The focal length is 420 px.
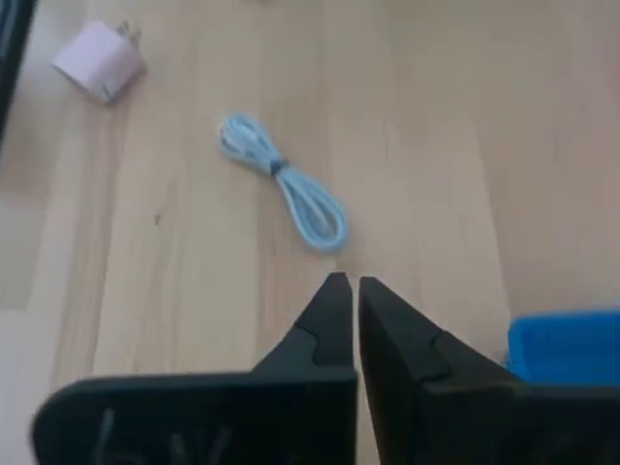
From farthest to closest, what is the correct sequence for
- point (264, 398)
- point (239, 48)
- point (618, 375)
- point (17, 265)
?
1. point (239, 48)
2. point (17, 265)
3. point (618, 375)
4. point (264, 398)

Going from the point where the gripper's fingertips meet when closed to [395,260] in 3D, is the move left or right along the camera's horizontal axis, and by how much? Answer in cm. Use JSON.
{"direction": "right", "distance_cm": 3.6}

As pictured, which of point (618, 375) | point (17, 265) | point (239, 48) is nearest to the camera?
point (618, 375)

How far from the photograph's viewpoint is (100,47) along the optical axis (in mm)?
285

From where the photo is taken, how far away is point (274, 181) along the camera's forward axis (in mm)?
267

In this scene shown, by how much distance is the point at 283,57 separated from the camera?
29.9 centimetres

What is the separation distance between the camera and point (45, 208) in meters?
0.277

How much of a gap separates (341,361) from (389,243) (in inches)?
7.42

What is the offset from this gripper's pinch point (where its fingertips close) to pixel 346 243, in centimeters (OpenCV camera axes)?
(0.8, -1.1, 14.0)

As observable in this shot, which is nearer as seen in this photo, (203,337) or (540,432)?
(540,432)

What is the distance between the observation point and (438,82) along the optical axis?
0.916 ft

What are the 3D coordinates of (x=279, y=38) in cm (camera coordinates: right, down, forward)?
(-2.2, -14.2, 30.5)

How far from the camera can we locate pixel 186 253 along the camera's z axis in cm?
25.7

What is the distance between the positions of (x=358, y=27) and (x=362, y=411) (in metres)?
0.256

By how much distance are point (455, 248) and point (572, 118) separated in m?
0.120

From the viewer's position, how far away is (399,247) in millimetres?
245

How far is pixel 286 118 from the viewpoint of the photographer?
0.925 feet

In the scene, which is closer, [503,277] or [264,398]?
[264,398]

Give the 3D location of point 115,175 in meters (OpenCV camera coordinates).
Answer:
(-0.129, -0.038, 0.280)

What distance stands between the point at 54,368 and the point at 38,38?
0.835ft

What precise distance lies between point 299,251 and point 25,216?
183mm

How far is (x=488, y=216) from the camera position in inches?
9.67

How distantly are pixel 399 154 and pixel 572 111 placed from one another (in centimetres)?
11.6

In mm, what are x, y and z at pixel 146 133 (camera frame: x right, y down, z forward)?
(-112, -68, 289)

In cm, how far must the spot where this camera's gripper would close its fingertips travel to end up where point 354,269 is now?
13.5

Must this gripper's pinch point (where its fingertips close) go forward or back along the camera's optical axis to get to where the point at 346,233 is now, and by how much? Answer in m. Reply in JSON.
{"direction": "forward", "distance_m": 0.136}
